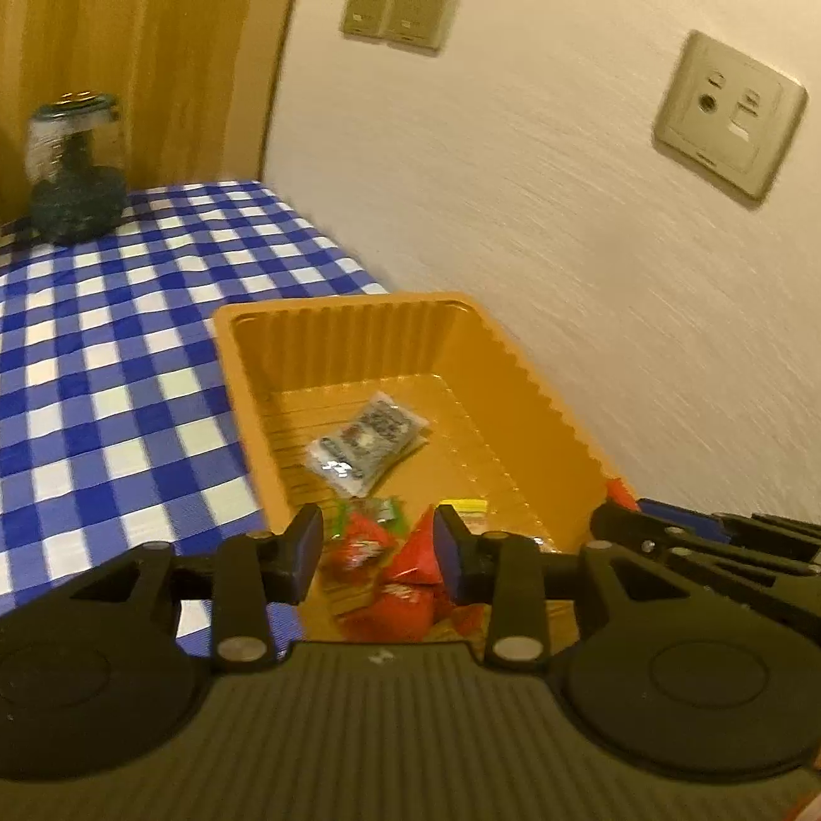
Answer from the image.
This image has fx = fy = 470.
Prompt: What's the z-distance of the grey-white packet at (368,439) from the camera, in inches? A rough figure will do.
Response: The depth of the grey-white packet at (368,439) is 12 in.

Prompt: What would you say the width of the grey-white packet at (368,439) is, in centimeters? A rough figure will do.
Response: In reality, the grey-white packet at (368,439) is 4 cm wide.

